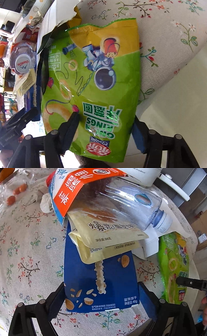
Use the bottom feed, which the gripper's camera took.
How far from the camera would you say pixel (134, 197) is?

10.5 centimetres.

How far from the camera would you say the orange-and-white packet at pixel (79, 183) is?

8.2 centimetres.

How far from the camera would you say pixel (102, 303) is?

8.8 centimetres.

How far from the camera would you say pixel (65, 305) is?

10.4 centimetres.

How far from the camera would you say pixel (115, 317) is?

10.9 centimetres.

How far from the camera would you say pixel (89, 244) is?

7.4 centimetres.

